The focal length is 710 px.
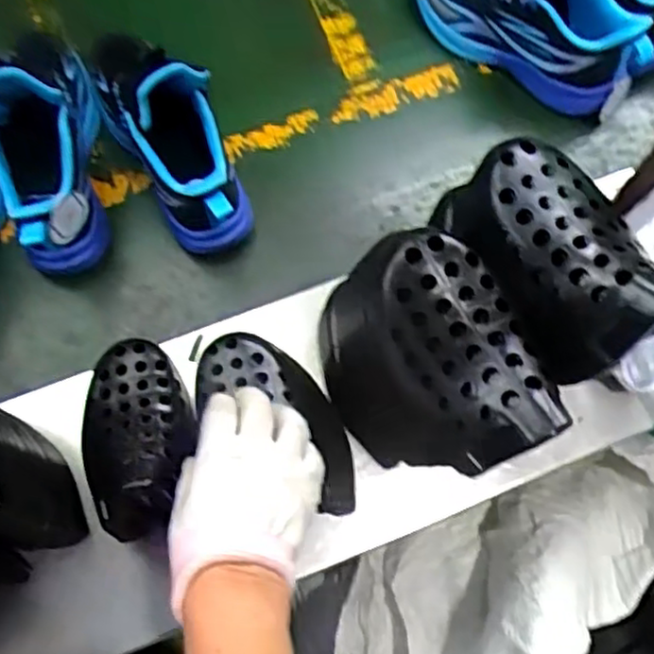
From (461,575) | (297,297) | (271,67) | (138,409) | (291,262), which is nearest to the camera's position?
(138,409)

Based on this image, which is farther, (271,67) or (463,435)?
(271,67)

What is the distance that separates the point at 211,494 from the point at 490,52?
1.931 ft

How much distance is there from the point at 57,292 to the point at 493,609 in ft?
1.855

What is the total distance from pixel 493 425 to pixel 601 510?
16.98 inches

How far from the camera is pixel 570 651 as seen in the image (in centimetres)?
70.2

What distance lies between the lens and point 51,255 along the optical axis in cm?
65.8

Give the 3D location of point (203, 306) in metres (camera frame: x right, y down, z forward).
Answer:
(-0.121, -0.020, 0.693)

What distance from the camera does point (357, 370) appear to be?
626mm

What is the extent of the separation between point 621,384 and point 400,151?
0.337m

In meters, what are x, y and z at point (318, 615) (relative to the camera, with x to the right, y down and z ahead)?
(-0.014, 0.443, 1.075)

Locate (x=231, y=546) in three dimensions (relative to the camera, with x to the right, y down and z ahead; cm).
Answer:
(-5.2, 11.9, 37.9)

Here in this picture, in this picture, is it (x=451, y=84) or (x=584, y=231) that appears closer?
(x=584, y=231)

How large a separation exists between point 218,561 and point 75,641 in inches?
11.01

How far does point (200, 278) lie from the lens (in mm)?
713

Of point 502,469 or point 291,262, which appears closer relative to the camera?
point 502,469

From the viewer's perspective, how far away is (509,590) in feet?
2.449

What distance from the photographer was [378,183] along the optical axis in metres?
0.767

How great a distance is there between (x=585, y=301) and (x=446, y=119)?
0.414 metres

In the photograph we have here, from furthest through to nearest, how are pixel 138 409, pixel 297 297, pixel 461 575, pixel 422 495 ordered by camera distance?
pixel 461 575 > pixel 297 297 > pixel 422 495 > pixel 138 409

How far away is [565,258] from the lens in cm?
42.7

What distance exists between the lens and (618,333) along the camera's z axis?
1.377 feet

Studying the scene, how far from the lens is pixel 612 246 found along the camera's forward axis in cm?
42.6
